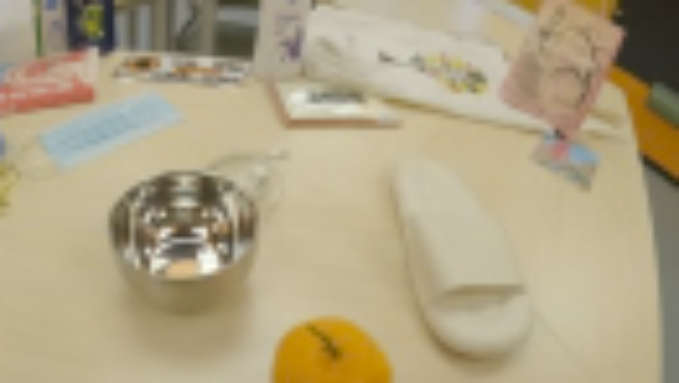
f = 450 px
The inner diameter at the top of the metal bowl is 9.8 centimeters.
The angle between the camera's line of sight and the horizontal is 39°.
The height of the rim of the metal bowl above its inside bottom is 5.3 centimeters.
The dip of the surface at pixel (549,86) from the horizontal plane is 69°.
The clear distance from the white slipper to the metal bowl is 12.9 centimeters.
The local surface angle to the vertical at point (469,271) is 80°.
